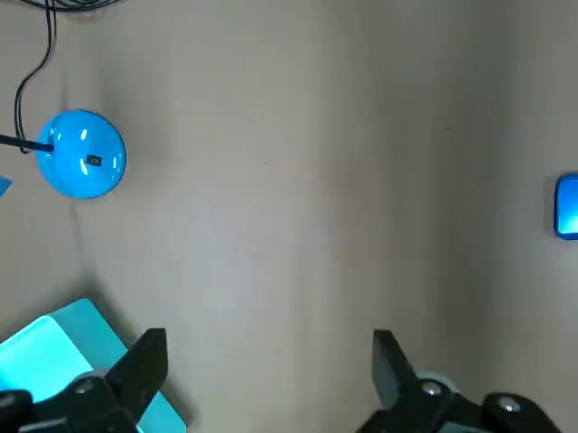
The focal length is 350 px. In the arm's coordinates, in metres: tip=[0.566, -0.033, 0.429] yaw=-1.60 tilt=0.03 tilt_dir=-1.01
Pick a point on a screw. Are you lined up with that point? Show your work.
Screw: at (507, 401)
Spot straight below the gripper: (284, 222)
Error right in the image ~ 0.064 m
Error up in the image ~ 0.011 m (measured parallel to the ground, though from here the point appears below the landing spot)
Image right, in the arm's axes = (cos(yaw), sin(yaw)) = (cos(-1.60), sin(-1.60)) = (-0.029, -1.000)
Image up, in the arm's axes = (-sin(yaw), cos(yaw)) = (1.000, -0.029)
Move = error right * image right + error up * image up = 0.064 * (-0.029, -1.000) + 0.011 * (1.000, -0.029) = (0.009, -0.064) m
Target = tip + move = (0.566, -0.033) + (0.009, -0.064) = (0.575, -0.097) m
Distance to move = sqrt(0.009**2 + (-0.064)**2) = 0.065 m
Lined up (within 0.02 m)? 0.065 >= 0.02, so no
